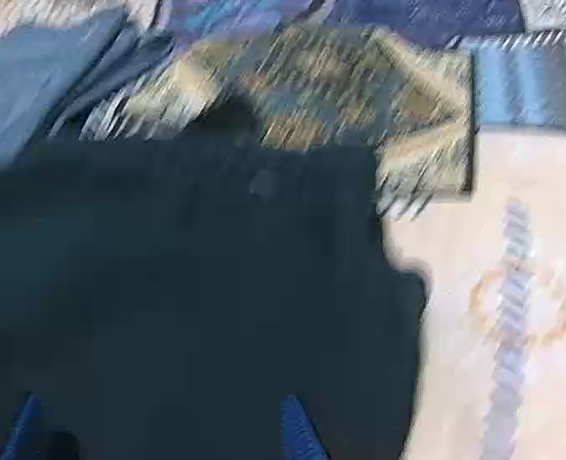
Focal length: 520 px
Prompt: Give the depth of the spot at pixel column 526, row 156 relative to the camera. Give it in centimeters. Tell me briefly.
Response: 30.9 cm.

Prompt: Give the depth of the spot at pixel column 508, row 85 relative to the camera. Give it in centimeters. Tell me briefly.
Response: 36.9 cm.

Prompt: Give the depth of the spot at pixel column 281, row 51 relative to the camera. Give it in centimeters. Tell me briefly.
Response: 37.6 cm.

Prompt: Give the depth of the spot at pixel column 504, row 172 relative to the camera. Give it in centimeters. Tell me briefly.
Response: 30.2 cm.

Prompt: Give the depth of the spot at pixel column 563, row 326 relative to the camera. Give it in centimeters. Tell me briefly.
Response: 21.3 cm.

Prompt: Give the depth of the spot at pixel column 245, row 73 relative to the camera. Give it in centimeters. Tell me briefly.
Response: 35.9 cm.

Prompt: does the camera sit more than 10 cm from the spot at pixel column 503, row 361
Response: Yes

